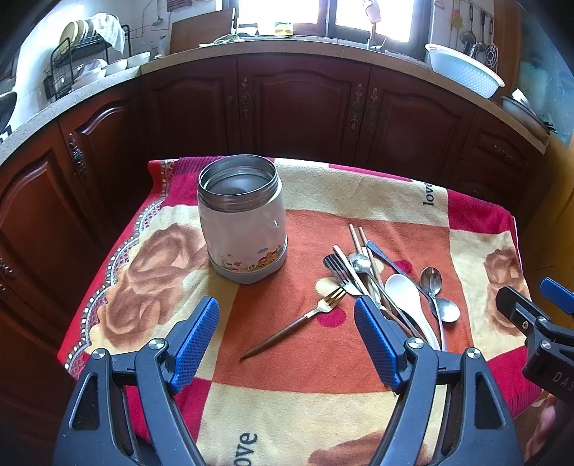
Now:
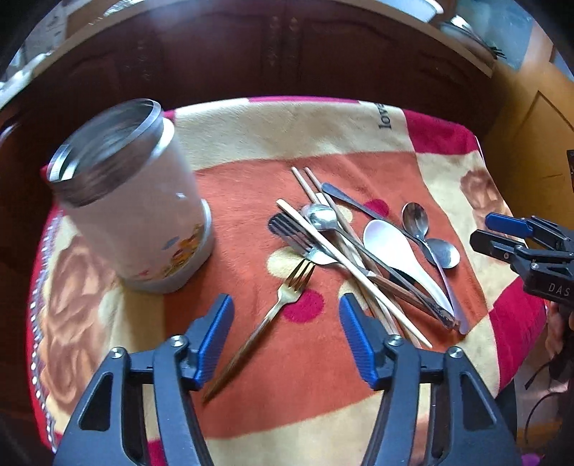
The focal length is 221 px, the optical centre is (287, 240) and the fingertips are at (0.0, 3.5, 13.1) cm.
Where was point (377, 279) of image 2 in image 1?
[388, 314]
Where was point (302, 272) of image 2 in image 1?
[337, 295]
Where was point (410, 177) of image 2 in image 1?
[438, 248]
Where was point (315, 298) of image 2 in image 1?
[340, 314]
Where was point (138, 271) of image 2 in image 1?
[234, 261]
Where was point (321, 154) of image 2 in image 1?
[373, 219]
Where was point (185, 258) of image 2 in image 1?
[265, 264]
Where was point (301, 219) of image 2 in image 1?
[346, 262]
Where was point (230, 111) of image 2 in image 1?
[314, 171]
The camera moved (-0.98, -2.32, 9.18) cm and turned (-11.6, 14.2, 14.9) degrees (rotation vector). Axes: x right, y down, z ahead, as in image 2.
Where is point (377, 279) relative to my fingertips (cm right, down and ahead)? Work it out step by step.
In image 1: (388, 314)
Lens distortion: too large to triangulate
Depth by eye ~ 17.7 cm
Right of the camera ~ 7.8 cm
Down from the camera ~ 3.3 cm
Offset = (right, down, depth) - fingertips = (7.8, 3.3, 17.7) - (0.0, 3.5, 13.1) = (7.8, -0.2, 4.6) cm
Between the fingers? no
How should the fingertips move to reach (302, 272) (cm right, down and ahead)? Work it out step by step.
In image 1: (337, 295)
Lens distortion: small
Without the rotation = (337, 295) rotated by (11.6, -14.2, -14.9) degrees = (287, 242)
Disparity in y = 242 - 272 = -30 px
Pixels from centre = 242 - 240 = 2 px
Depth = (focal length * move down - pixels from centre * move ahead) / disparity = (221 * (-2.32) - 2 * 9.18) / (-30) = (-512.72 - 18.36) / (-30) = -531.08 / (-30) = 17.7 cm
Right of the camera = (x - centre x) * depth / focal length = (302 - 287) * 17.7 / 221 = 1.2 cm
Down from the camera = (y - centre y) * depth / focal length = (272 - 240) * 17.7 / 221 = 2.6 cm
Offset = (right, down, depth) - fingertips = (1.2, 2.6, 17.7) - (0.0, 3.5, 13.1) = (1.2, -0.9, 4.6) cm
Between the fingers? no
